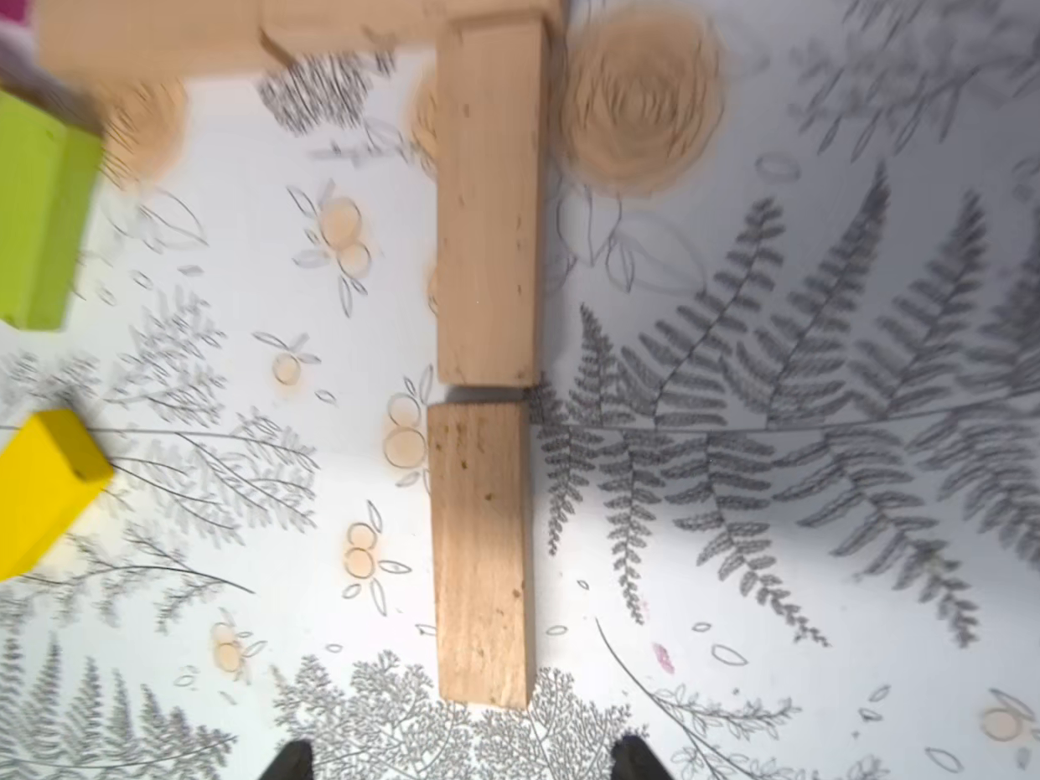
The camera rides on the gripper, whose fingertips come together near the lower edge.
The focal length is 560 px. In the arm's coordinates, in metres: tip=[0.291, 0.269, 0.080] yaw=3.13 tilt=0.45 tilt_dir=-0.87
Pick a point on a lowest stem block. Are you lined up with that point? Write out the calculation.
Lowest stem block: at (483, 553)
Where the gripper would land: (521, 634)
Offset right in the image ≈ -0.010 m
Offset up in the image ≈ 0.019 m
Image right, in the arm's axes = (cos(yaw), sin(yaw)) = (cos(3.13), sin(3.13)) = (-1.000, 0.012)
Image up, in the arm's axes = (-sin(yaw), cos(yaw)) = (-0.012, -1.000)
Move = offset right · image right + offset up · image up = -0.010 · (-1.000, 0.012) + 0.019 · (-0.012, -1.000) = (0.010, -0.019) m
Goal = tip + move = (0.291, 0.269) + (0.010, -0.019) = (0.301, 0.250) m
Distance to move = √(0.010² + (-0.019)²) = 0.021 m
Lined up (within 0.02 m)? 0.021 ≥ 0.02, so no
